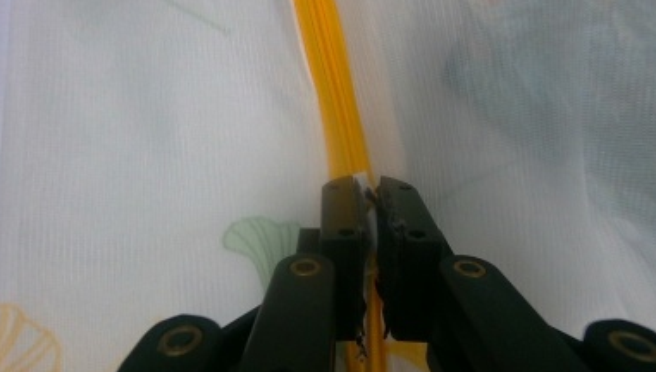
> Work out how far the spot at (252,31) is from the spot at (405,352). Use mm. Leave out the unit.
108
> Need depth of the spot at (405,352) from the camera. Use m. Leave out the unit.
0.096
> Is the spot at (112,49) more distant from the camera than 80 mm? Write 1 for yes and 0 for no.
1
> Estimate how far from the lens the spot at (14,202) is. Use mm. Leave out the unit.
114
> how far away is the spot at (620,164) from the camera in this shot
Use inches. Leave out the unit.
5.2
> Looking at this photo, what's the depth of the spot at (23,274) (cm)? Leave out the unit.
11.4
